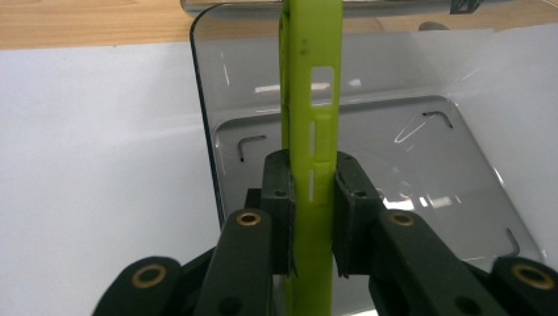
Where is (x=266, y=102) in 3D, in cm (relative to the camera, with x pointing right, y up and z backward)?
(-1.1, 4.6, -23.3)

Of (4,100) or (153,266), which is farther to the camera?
(4,100)

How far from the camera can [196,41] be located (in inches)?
5.02

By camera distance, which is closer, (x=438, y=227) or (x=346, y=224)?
(x=346, y=224)

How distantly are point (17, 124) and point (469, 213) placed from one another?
334mm

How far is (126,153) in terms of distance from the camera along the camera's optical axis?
0.199 m

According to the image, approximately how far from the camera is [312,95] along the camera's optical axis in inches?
3.33

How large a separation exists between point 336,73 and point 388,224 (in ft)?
0.147

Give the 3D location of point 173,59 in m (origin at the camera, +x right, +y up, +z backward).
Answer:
(-0.090, 0.083, -0.240)

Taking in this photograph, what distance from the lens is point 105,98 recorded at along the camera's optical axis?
0.215 m

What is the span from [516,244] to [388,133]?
124 mm

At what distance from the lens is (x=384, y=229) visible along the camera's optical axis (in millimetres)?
70

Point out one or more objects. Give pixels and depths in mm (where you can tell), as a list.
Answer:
- clear grey bin (474, 171)
- lime-green phone case (311, 125): 87 mm

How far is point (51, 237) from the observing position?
6.70 inches

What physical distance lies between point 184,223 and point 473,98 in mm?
282

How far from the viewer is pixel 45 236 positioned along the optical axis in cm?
17.0

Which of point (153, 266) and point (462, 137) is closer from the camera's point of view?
point (153, 266)

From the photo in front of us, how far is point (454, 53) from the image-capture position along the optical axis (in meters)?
0.297
